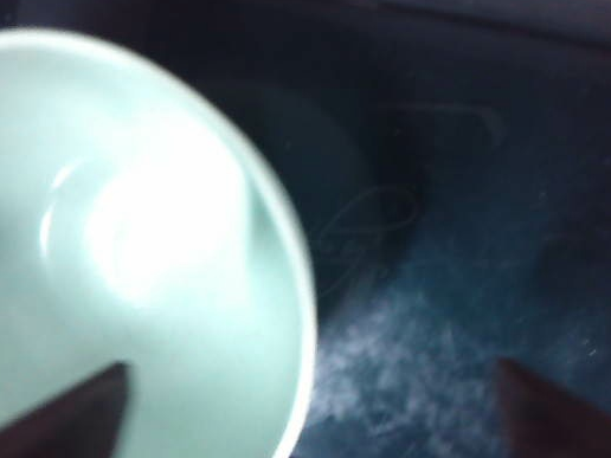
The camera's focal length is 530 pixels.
the surface at <548, 375> camera depth (meters): 0.151
distance camera to the surface at <257, 194> (meters): 0.155
measured depth of the surface at <197, 259> (meters): 0.164
direct distance the surface at <257, 194>–the surface at <431, 78> (meters): 0.057
lens-to-surface at <425, 230> distance (meters): 0.151
nearest to cam (the surface at <501, 265>|the surface at <516, 400>): surface at <516, 400>
distance camera to the surface at <431, 78> (meters): 0.144
